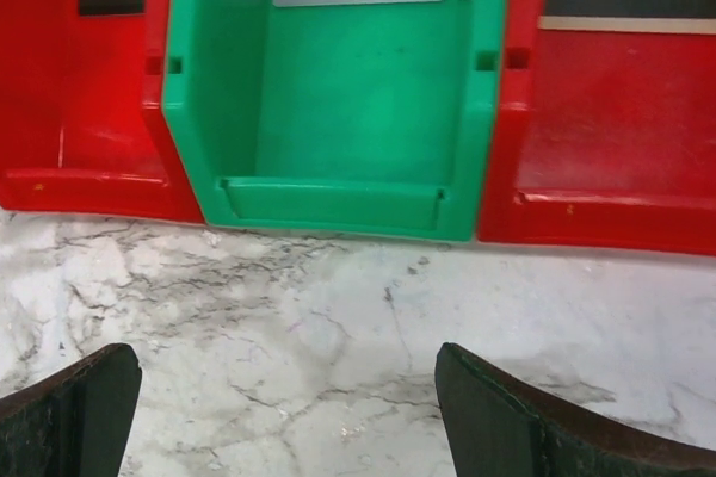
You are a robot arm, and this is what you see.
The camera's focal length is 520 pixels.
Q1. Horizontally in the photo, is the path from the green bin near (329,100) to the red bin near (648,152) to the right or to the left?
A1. right

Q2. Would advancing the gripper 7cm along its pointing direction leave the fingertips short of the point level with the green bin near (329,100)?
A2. yep

